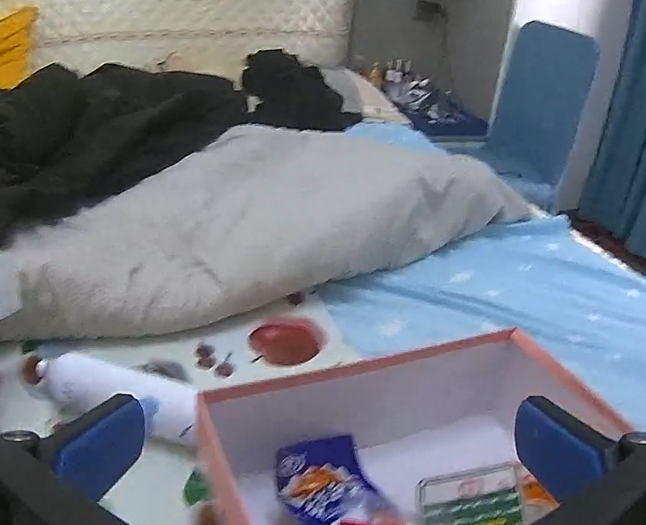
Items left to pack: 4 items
Prompt: Say the depth of the pink-rimmed box @ [410, 369]. Measure in m.
Response: 0.539 meters

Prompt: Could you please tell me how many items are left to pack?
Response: 4 items

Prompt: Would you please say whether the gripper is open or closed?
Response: The gripper is open.

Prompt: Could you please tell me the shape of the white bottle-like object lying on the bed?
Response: It is roughly cylindrical.

Prompt: I'd like the distance from the camera to the bed @ [603, 307]. Measure in m.
Response: 0.858 meters

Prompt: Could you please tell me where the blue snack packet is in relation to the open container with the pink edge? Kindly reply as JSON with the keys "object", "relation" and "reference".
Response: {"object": "blue snack packet", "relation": "in", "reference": "open container with the pink edge"}

